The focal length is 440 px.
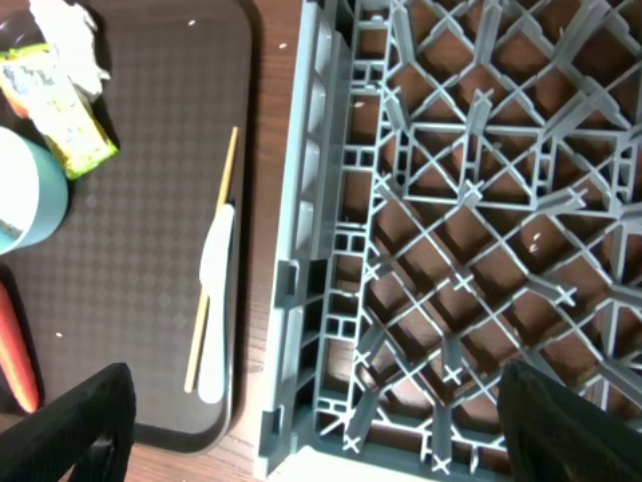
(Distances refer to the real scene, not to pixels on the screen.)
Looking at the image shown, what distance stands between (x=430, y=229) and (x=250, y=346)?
0.18 metres

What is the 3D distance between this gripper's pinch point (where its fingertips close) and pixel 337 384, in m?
0.27

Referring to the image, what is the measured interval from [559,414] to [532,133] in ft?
0.90

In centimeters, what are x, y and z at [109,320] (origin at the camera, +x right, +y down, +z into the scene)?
(-20.5, 7.7, 41.7)

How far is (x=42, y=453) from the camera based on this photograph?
67 millimetres

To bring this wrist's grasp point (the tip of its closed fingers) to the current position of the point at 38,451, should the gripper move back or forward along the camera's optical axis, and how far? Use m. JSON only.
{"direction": "back", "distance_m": 0.029}

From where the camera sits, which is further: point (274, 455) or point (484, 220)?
point (484, 220)

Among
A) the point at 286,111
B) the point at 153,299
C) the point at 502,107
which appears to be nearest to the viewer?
the point at 502,107

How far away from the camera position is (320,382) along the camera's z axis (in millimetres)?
349

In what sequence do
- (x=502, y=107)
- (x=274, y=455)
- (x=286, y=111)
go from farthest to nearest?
(x=286, y=111)
(x=502, y=107)
(x=274, y=455)

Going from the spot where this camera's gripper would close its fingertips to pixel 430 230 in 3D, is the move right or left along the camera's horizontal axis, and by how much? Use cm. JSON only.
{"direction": "right", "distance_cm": 8.1}

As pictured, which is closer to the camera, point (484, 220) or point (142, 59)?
point (484, 220)

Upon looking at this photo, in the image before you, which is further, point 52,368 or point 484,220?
point 52,368

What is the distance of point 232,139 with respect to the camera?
377 millimetres

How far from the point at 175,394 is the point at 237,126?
24.9 centimetres

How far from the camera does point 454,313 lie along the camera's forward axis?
13.15 inches

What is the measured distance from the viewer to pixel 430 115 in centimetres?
33.0

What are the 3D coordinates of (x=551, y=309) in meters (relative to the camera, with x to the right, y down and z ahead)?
(0.167, 0.050, 0.314)

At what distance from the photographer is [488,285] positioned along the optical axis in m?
0.33

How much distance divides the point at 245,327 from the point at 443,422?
6.97 inches

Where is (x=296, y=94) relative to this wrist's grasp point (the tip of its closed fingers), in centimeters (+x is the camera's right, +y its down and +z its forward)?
(-1.5, -12.4, 17.1)

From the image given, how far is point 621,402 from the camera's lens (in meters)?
0.30

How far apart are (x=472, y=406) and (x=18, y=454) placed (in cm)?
32.4

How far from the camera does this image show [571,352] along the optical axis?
0.31 meters

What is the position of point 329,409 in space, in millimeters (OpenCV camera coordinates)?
(7, 134, 346)

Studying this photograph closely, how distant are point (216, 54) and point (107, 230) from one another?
7.70 inches

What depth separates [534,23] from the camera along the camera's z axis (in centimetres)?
30.2
